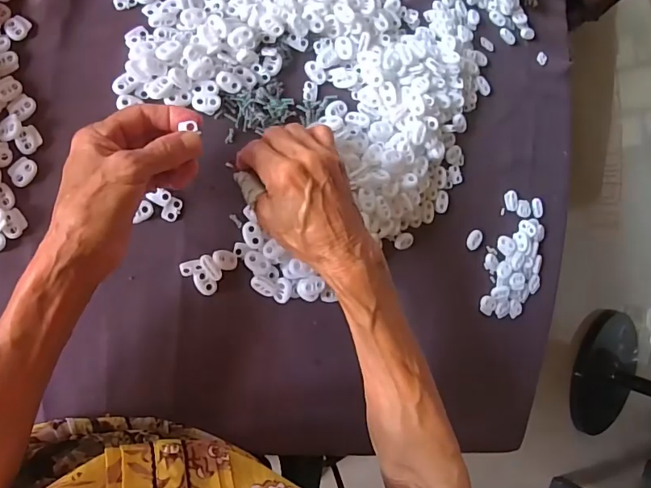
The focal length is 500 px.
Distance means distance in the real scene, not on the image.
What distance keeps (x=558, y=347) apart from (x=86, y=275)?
1.424 m

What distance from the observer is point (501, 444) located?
0.556 meters

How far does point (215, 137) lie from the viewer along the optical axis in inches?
15.15

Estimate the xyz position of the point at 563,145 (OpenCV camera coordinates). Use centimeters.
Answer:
(31.2, -13.2, 57.9)

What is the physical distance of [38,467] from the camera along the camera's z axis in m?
0.289

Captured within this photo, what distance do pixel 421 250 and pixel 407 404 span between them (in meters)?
0.180

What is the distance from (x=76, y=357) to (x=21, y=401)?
3.37 inches

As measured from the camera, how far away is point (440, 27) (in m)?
0.475

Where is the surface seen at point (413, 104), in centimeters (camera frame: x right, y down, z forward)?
(8.6, -12.9, 44.3)

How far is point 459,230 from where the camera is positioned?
1.653 ft

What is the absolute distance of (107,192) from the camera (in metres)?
0.256

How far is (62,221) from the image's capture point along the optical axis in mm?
249

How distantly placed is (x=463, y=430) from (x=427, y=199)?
0.903 ft

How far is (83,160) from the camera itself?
26.4 centimetres

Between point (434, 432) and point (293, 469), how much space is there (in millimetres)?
175

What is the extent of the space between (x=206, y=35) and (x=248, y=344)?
256 mm

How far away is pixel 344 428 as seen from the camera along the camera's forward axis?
0.440m

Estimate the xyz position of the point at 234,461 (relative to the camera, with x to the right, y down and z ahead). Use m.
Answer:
(-0.060, 0.153, 0.322)
